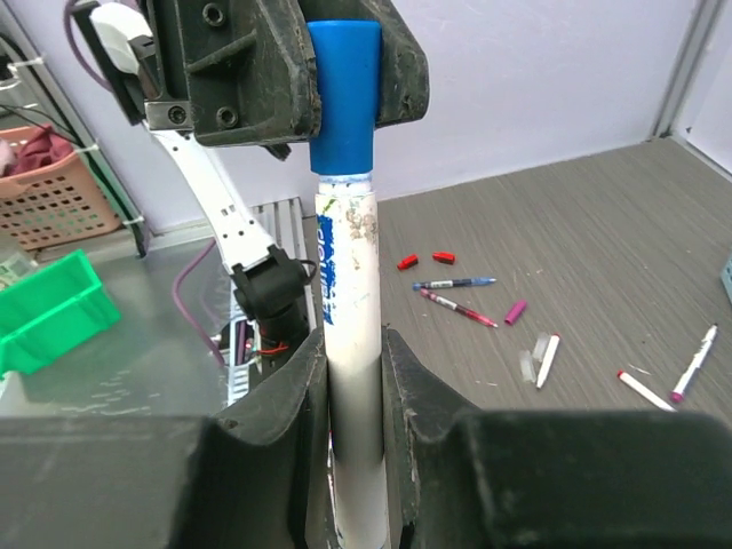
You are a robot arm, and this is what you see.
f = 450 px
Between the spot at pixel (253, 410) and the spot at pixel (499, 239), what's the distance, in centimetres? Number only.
67.9

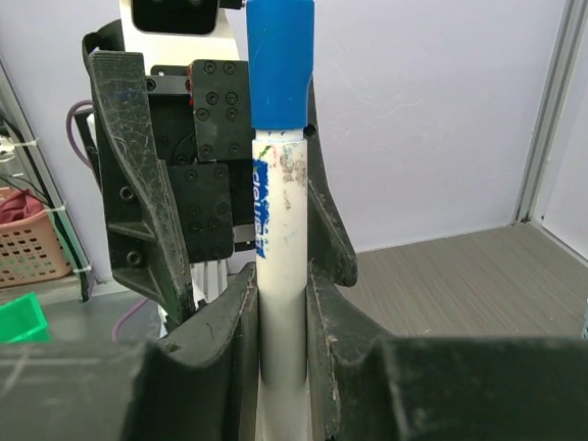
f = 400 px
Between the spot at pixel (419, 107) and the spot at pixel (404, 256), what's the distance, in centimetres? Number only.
30.9

